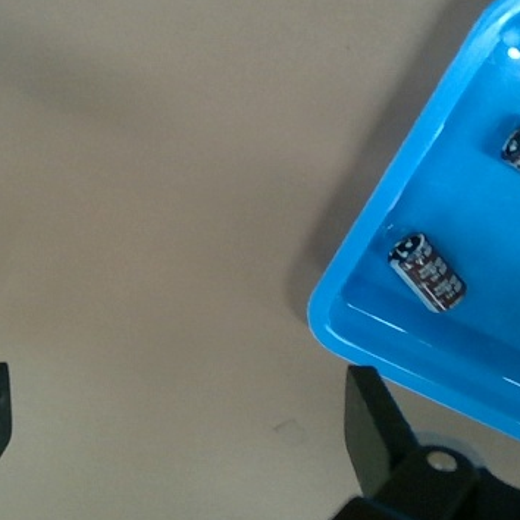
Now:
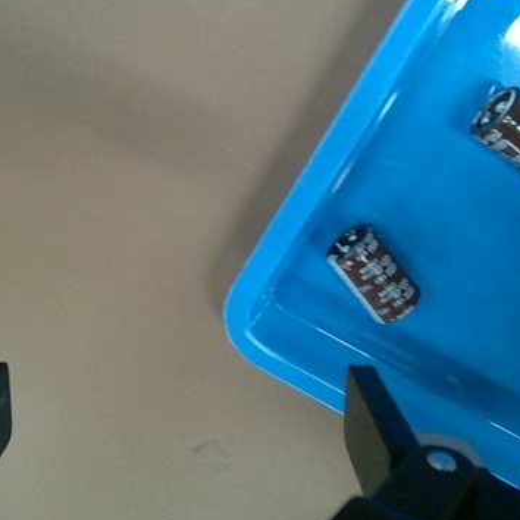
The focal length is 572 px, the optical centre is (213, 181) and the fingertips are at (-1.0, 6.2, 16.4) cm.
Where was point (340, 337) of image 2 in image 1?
[401, 326]
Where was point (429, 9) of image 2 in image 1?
[471, 63]
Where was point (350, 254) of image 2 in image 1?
[410, 259]
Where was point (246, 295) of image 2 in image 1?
[324, 298]
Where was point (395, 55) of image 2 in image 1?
[446, 99]
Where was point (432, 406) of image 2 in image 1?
[478, 378]
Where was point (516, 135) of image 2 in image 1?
out of view
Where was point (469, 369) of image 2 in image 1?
[508, 346]
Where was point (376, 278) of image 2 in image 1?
[432, 276]
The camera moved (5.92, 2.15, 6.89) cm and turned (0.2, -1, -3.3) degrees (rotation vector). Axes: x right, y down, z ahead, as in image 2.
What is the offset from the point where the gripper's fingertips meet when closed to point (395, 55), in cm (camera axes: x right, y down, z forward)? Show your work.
In image 1: (446, 99)
Lens distortion: small
With the camera's turn undone = (446, 99) rotated by (-0.2, 1, 3.3) degrees = (462, 114)
Parallax in x = 462 − 395 = 67 px
Pixels from centre = 462 − 213 = 249 px
Depth = (focal length × move right − pixels from centre × move ahead) ÷ parallax = (572 × 5.92 − 249 × 6.89) ÷ 67 = (3386.24 − 1715.61) ÷ 67 = 1670.63 ÷ 67 = 24.9 cm
Right of the camera = (x − centre x) × depth ÷ focal length = (395 − 213) × 24.9 ÷ 572 = 7.9 cm
Down from the camera = (y − centre y) × depth ÷ focal length = (55 − 181) × 24.9 ÷ 572 = -5.5 cm
Offset = (right, down, depth) − fingertips = (7.9, -5.5, 24.9) − (-1.0, 6.2, 16.4) = (8.9, -11.7, 8.5) cm
Between the fingers? no
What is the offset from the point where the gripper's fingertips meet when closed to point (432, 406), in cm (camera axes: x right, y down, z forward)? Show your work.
In image 1: (478, 378)
Lens distortion: small
With the camera's turn undone = (478, 378) rotated by (-0.2, 1, 3.3) degrees = (479, 397)
Parallax in x = 479 − 432 = 47 px
Pixels from centre = 479 − 213 = 266 px
Depth = (focal length × move right − pixels from centre × move ahead) ÷ parallax = (572 × 5.92 − 266 × 6.89) ÷ 47 = (3386.24 − 1832.74) ÷ 47 = 1553.5 ÷ 47 = 33.1 cm
Right of the camera ≈ 12.9 cm
Down from the camera ≈ 13.2 cm
Offset = (right, down, depth) − fingertips = (12.9, 13.2, 33.1) − (-1.0, 6.2, 16.4) = (13.9, 7.0, 16.7) cm
Between the fingers? no
